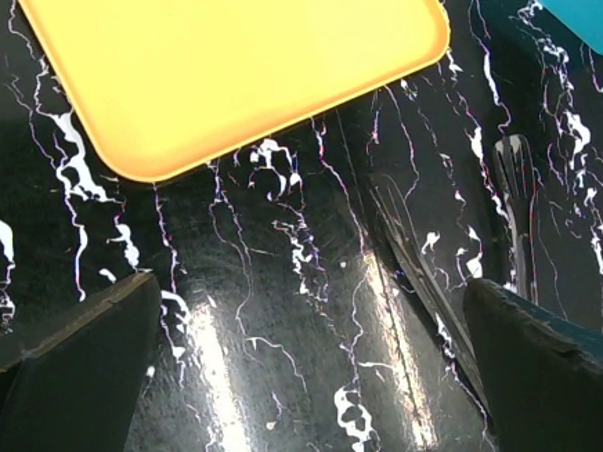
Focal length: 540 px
The distance between the lens and point [26, 270] is 334 millimeters.
Point [360, 353] appears at a camera distance of 403 millimeters.
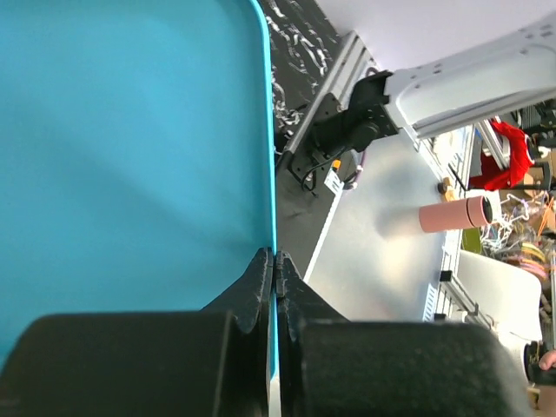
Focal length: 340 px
The distance between the lens and point [228, 230] is 150 millimeters.
Point [81, 70] appears at a camera distance of 135 millimeters.
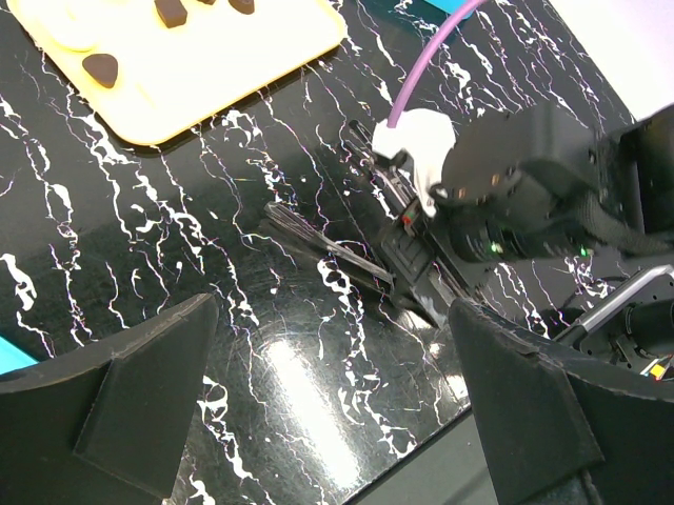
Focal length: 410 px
The distance between the lens and point [101, 349] is 91 millimeters.
Point [448, 270] appears at a camera distance of 337 millimeters.
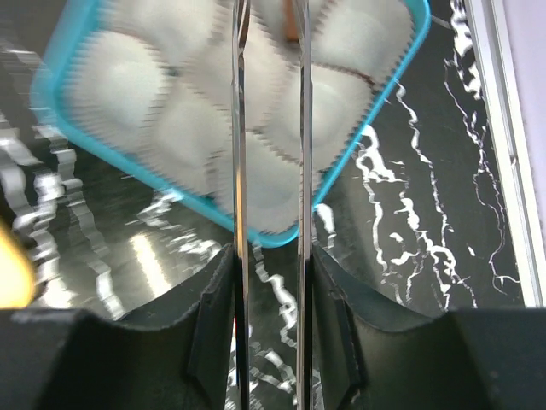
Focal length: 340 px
The distance between the lens and point [90, 25] is 209 millimeters.
Point [226, 312] appears at a camera distance of 112 millimeters.
